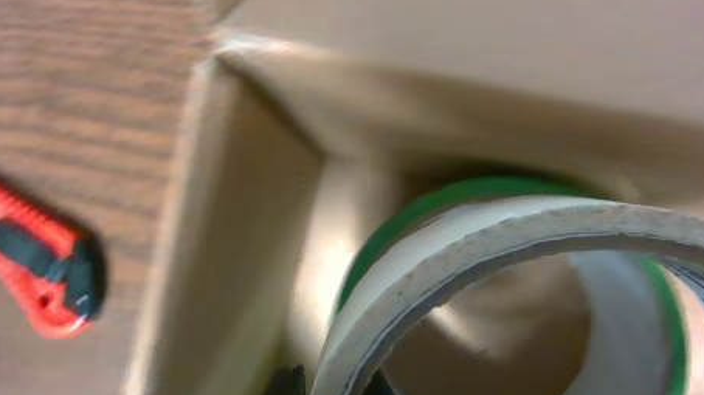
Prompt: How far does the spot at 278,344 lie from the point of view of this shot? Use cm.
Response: 18.3 cm

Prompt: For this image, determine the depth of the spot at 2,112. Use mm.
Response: 210 mm

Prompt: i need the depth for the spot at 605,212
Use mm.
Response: 80 mm

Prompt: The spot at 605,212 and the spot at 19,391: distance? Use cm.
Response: 22.6 cm

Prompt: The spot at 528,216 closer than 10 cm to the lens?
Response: Yep

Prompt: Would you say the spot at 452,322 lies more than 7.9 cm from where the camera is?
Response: Yep

